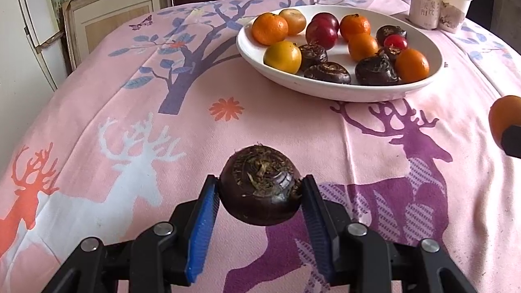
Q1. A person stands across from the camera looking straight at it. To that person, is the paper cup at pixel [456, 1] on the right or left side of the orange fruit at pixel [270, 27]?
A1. Left

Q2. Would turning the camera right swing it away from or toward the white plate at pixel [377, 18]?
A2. Toward

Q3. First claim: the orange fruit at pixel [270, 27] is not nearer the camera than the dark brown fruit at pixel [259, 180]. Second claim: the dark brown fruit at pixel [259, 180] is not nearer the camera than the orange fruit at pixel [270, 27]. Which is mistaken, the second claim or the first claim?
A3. The second claim

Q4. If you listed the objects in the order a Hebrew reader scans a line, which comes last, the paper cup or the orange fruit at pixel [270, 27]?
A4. The orange fruit

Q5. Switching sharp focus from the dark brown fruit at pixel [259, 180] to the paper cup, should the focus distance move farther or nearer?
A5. Farther

